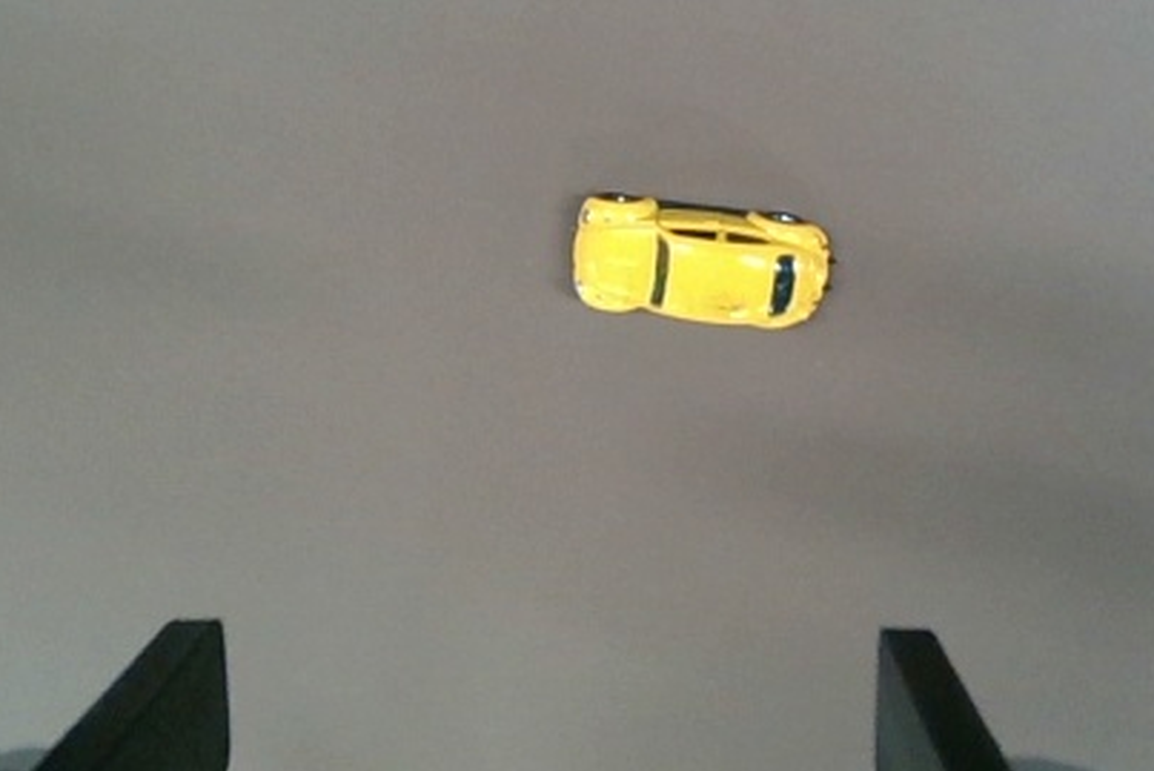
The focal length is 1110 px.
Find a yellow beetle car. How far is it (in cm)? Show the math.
Pixel: (714, 265)
Edges: (573, 248), (829, 277)
Span in the image = sqrt((829 - 573)^2 + (277 - 248)^2) = 258 px
Physical span: about 10.5 cm
Depth = focal length * physical span / span in the image = 1110 * 10.5 / 258 = 45.2 cm
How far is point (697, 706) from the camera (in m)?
0.53
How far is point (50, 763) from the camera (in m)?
0.12
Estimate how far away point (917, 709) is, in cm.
12.5
